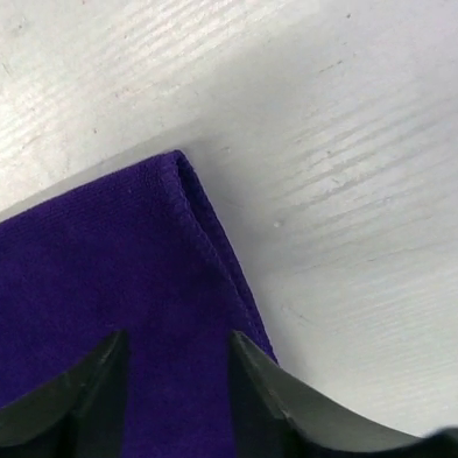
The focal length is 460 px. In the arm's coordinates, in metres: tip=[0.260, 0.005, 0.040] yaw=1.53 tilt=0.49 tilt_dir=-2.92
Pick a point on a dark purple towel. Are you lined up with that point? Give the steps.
Dark purple towel: pixel (131, 253)
Spot straight below the gripper: (187, 304)
Gap right in the picture ≈ -0.021 m
Gap up in the picture ≈ 0.020 m
Picture right, in the arm's axes = (cos(yaw), sin(yaw)) = (cos(1.53), sin(1.53)) = (0.041, 0.999)
Picture up, in the arm's axes = (-sin(yaw), cos(yaw)) = (-0.999, 0.041)
Move = gap right × picture right + gap up × picture up = -0.021 × (0.041, 0.999) + 0.020 × (-0.999, 0.041) = (-0.021, -0.020) m
Target = tip + move = (0.260, 0.005) + (-0.021, -0.020) = (0.239, -0.015) m
Distance to move = √((-0.021)² + (-0.020)²) = 0.029 m
Lined up (within 0.02 m)? 0.029 ≥ 0.02, so no
